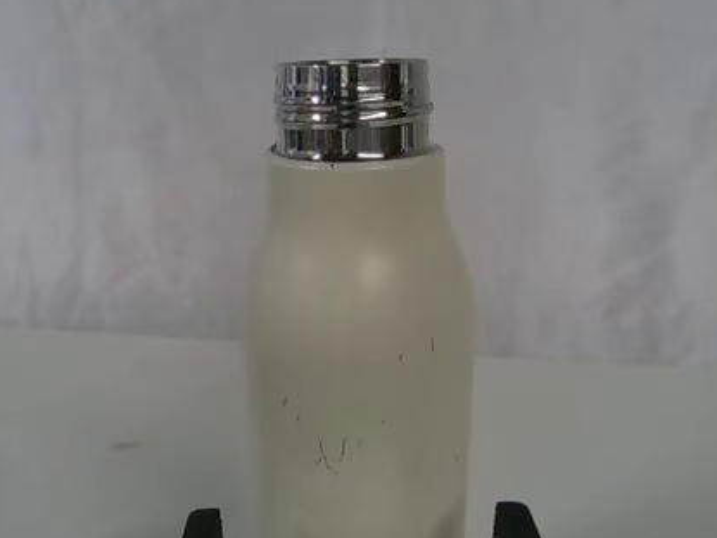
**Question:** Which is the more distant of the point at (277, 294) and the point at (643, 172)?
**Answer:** point at (643, 172)

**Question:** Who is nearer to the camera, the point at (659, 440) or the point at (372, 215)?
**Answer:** point at (372, 215)

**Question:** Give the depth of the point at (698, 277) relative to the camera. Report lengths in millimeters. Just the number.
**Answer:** 535

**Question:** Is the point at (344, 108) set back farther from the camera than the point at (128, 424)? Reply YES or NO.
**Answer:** NO

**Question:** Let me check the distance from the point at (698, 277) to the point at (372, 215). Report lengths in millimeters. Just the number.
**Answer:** 456

